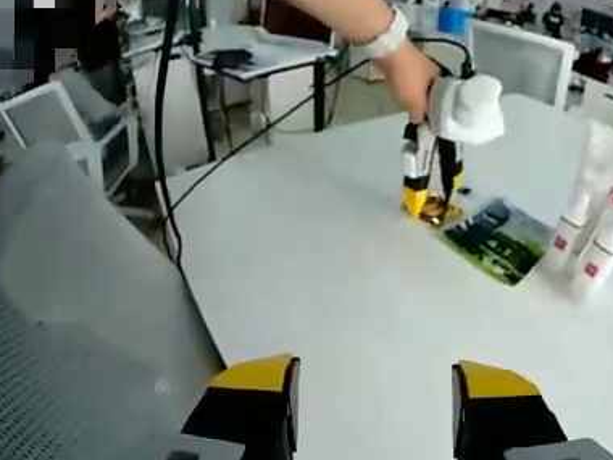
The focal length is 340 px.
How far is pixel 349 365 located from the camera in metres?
0.27

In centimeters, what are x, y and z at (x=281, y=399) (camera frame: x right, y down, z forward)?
(-0.9, 4.8, 8.9)

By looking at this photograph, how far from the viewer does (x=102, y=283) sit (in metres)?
0.24

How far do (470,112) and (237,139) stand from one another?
2048 millimetres

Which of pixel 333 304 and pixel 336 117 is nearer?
pixel 333 304

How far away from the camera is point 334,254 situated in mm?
386

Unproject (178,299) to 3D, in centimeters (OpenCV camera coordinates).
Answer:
(-13.9, 7.4, 34.3)

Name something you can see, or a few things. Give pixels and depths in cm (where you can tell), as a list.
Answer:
- pouch (497,238): 37.4 cm
- black cable (163,46)
- grey mesh chair (26,351)

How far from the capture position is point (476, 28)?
3.196 ft

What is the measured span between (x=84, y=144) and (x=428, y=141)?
1.27 meters

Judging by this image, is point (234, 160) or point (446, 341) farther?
point (234, 160)

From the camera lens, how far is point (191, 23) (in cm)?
127.2

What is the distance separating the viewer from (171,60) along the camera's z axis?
153.7 centimetres

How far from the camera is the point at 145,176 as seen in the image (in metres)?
1.79

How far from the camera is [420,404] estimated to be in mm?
236

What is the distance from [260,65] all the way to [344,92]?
280.9 cm

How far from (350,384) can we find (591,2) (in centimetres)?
590.6

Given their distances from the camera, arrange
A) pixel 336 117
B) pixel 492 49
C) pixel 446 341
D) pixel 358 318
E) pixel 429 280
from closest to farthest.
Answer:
pixel 446 341, pixel 358 318, pixel 429 280, pixel 492 49, pixel 336 117
